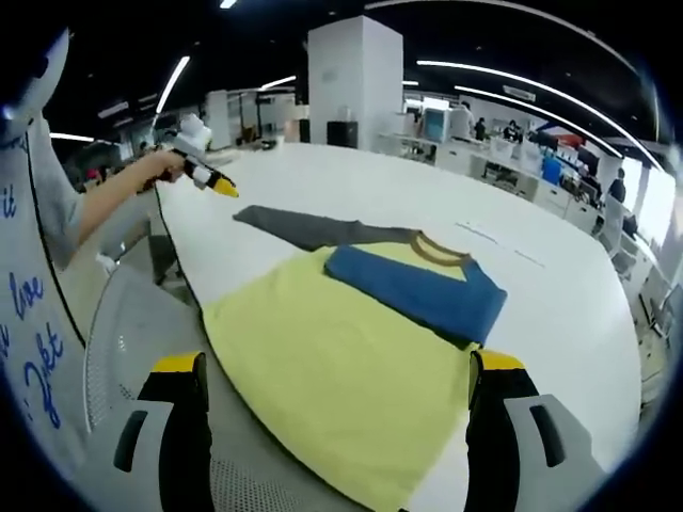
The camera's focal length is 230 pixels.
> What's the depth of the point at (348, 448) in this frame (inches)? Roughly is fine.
6 inches
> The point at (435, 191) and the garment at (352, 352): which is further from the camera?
The point at (435, 191)
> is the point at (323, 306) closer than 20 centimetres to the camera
No
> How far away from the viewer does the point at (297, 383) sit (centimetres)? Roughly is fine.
23 centimetres
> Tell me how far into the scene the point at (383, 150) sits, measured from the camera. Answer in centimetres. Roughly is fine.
298 centimetres
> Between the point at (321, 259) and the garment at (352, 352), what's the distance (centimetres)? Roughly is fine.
19 centimetres
